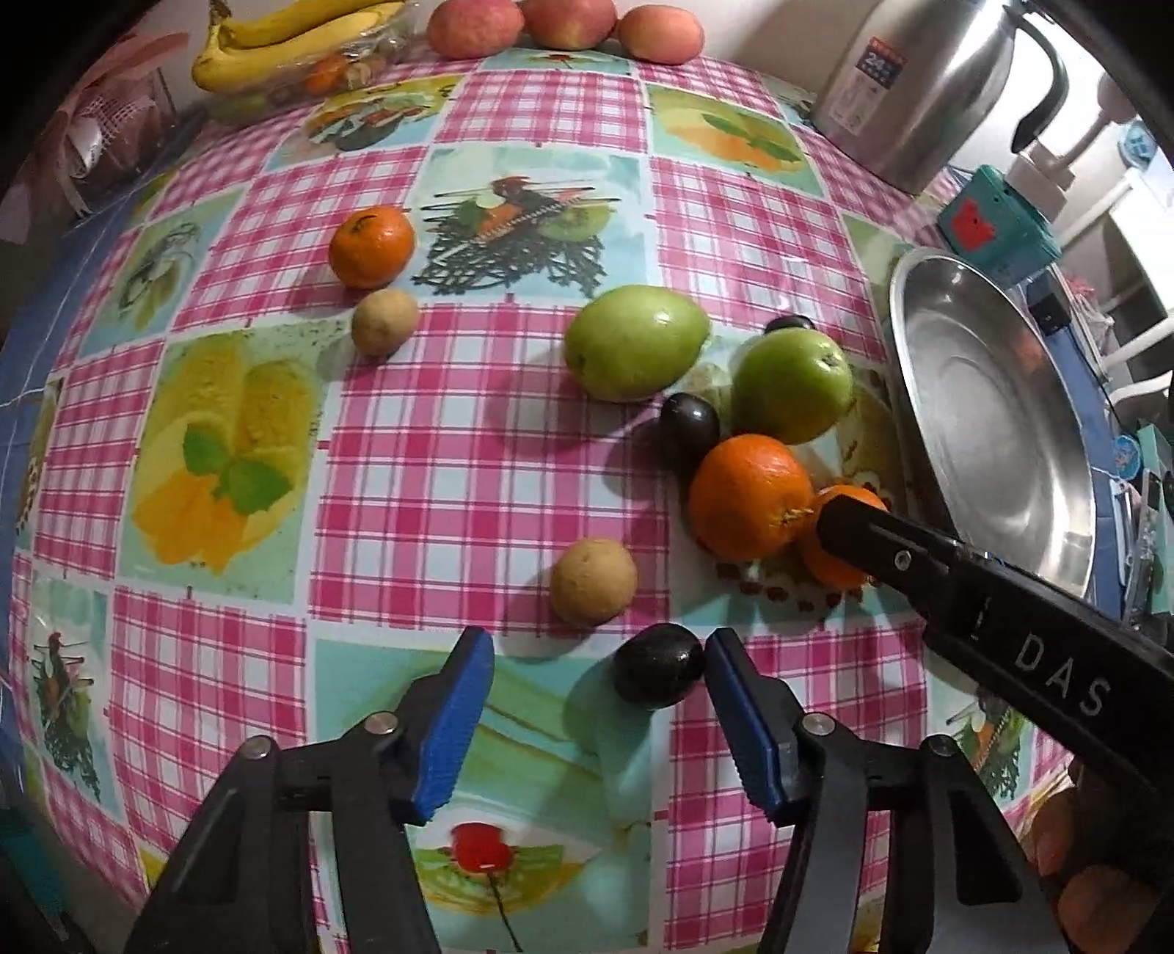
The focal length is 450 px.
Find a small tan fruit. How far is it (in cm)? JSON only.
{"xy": [593, 581], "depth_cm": 12.2}
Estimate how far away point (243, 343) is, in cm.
14.3
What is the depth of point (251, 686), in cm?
11.8
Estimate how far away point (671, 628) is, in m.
0.122
